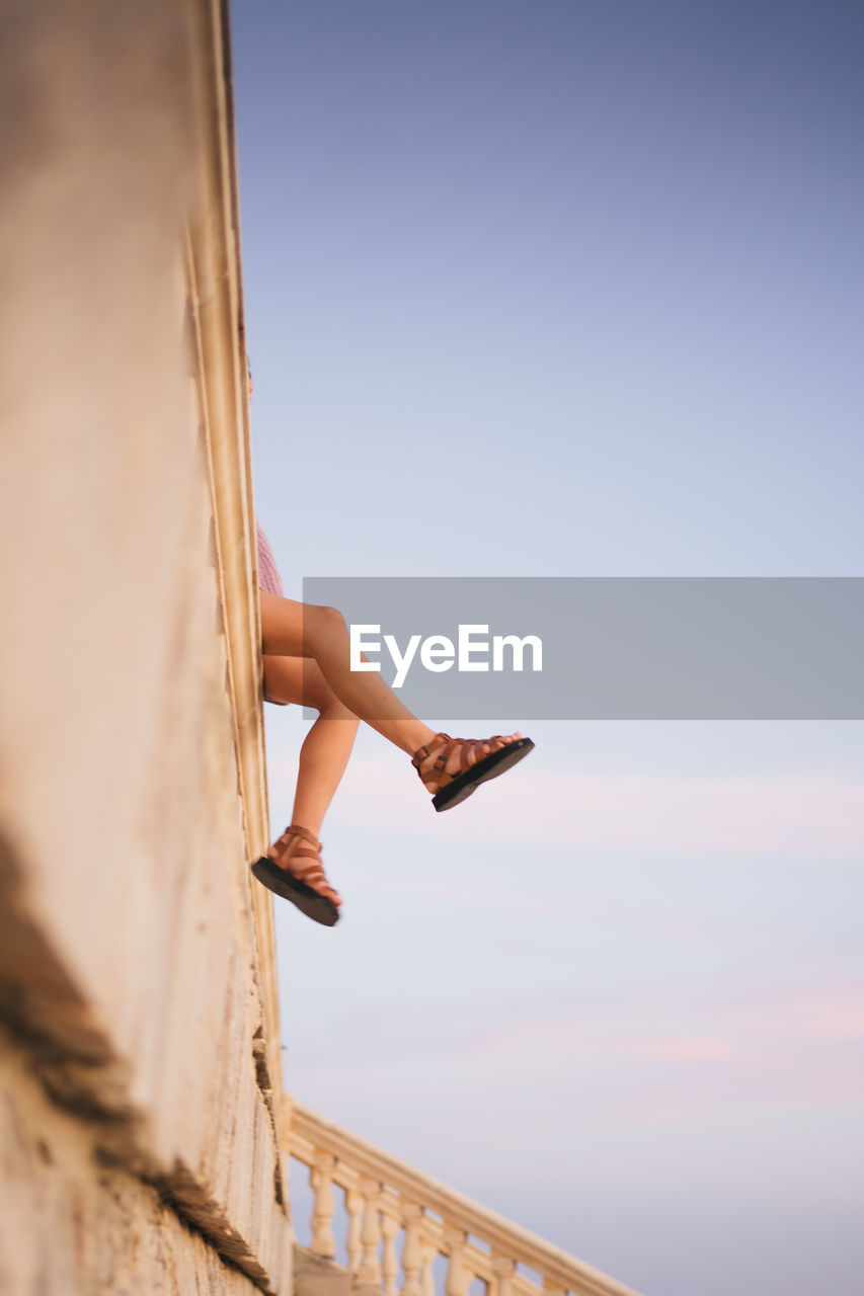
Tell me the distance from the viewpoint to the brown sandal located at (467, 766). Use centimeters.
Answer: It's 254.0 centimeters away.
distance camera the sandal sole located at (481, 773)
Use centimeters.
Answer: The camera is 250.7 centimeters from the sandal sole located at (481, 773).
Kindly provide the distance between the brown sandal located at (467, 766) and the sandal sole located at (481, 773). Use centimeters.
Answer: roughly 4.4 centimeters
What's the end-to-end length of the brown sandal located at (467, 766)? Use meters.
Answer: 0.242 meters.
